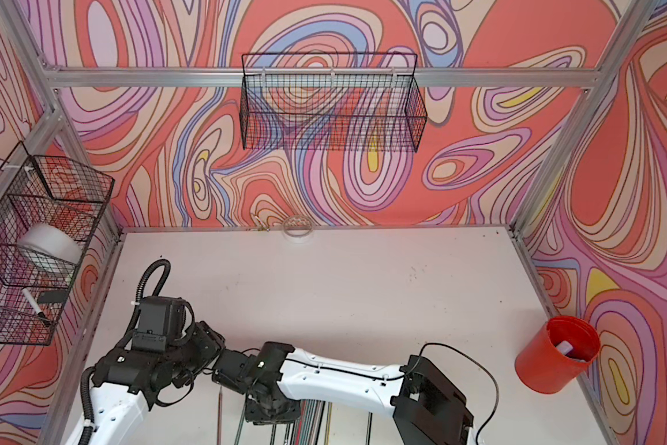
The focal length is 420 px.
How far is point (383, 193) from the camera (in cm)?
117.8
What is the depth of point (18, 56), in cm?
84.3
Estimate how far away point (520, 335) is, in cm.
102.4
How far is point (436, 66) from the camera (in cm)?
92.0
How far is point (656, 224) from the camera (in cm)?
78.3
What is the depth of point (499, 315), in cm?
106.8
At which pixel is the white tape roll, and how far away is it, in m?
(52, 240), 0.752 m
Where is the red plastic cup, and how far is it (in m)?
(564, 347), 0.906 m
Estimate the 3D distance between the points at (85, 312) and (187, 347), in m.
0.568
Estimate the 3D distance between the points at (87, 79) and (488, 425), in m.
0.981
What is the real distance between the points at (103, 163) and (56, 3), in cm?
36.8
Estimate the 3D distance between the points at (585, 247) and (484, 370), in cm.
63.1
